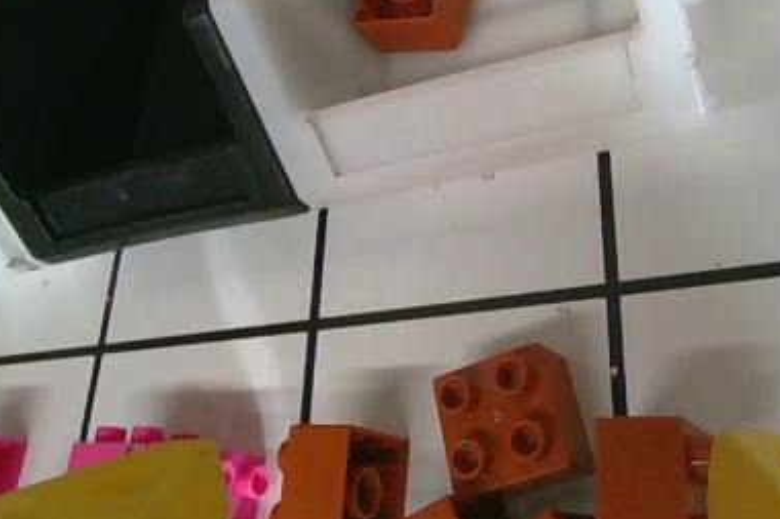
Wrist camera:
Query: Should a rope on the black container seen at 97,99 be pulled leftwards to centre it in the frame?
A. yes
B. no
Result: B
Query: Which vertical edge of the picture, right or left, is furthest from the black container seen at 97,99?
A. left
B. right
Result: B
